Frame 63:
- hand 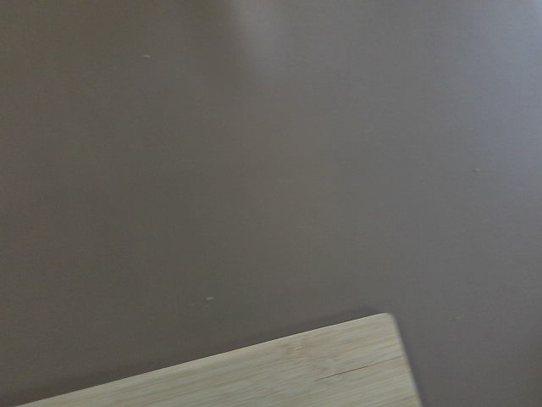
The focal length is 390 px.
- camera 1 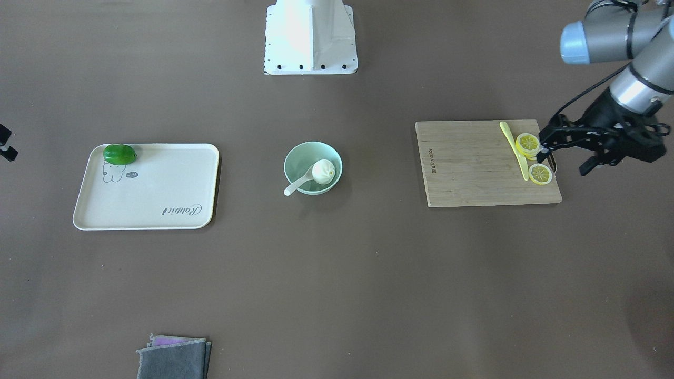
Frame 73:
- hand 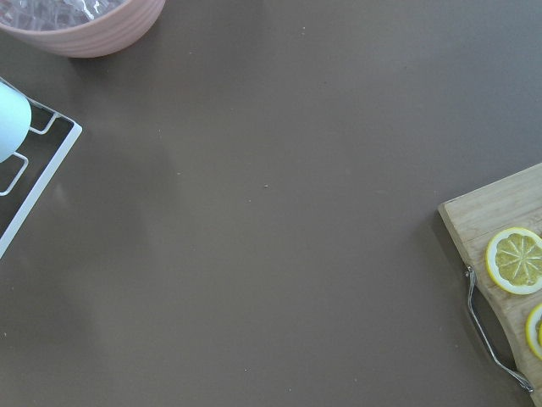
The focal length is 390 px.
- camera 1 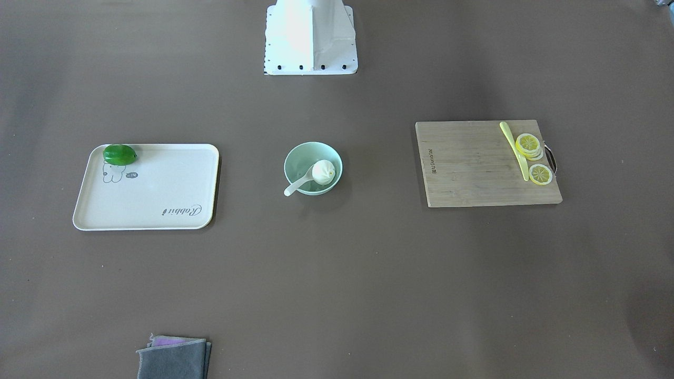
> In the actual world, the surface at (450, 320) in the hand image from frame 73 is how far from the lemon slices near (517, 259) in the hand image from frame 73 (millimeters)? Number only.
80
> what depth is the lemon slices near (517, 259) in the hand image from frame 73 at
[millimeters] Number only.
350
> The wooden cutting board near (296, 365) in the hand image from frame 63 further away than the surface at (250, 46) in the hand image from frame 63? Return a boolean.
False
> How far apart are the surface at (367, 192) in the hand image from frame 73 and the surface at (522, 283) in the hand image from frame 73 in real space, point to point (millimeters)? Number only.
156
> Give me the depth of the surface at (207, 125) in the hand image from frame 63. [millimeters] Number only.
346
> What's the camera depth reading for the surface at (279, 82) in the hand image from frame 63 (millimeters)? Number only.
365
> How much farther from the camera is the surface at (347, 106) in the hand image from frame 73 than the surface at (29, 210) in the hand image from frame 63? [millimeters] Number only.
104
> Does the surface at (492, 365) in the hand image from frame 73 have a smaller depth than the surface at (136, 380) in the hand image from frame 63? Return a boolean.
False
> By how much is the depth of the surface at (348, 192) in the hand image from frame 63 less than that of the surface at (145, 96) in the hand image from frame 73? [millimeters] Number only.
67
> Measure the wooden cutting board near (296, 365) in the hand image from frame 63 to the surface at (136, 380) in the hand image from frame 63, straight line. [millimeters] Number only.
118
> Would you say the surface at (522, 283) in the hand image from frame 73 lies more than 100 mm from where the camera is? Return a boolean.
True
